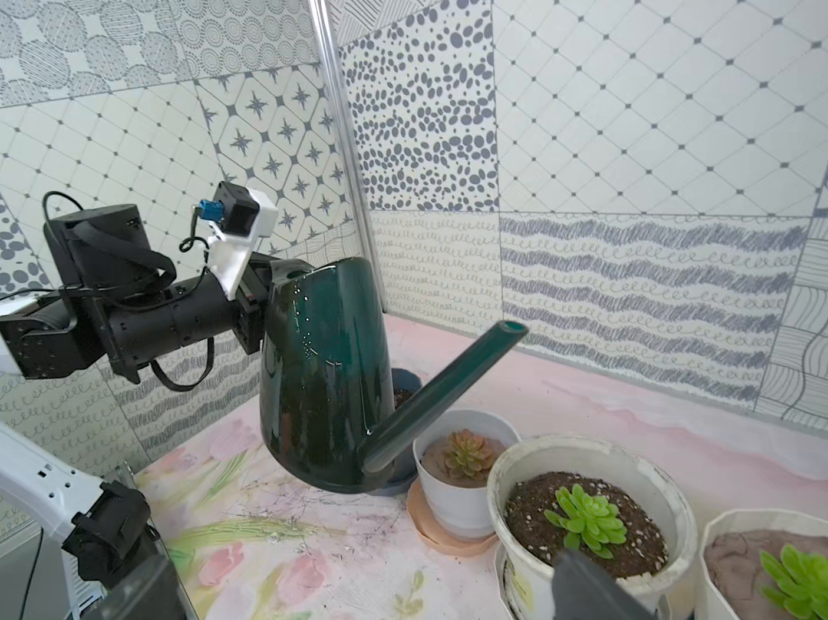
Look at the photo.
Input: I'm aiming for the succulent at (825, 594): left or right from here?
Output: Right for the succulent at (825, 594).
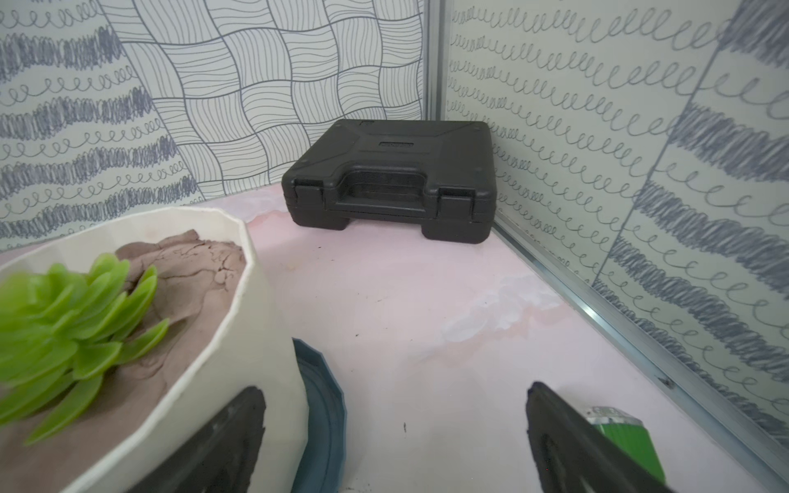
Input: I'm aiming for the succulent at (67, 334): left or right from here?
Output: Left for the succulent at (67, 334).
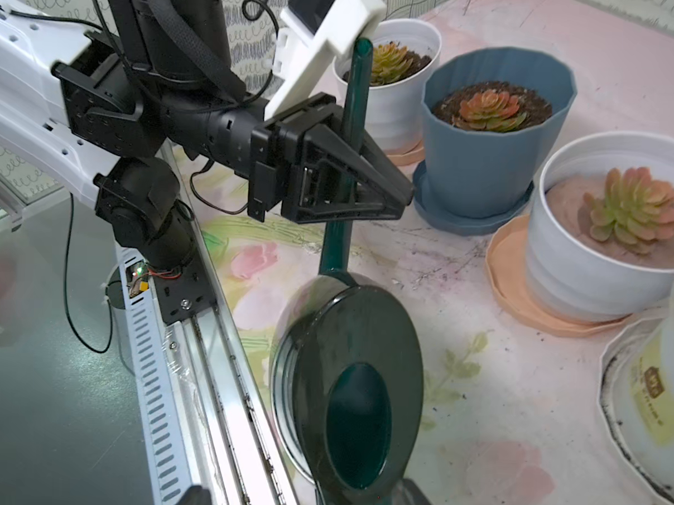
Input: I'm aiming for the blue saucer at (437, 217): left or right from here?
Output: Right for the blue saucer at (437, 217).
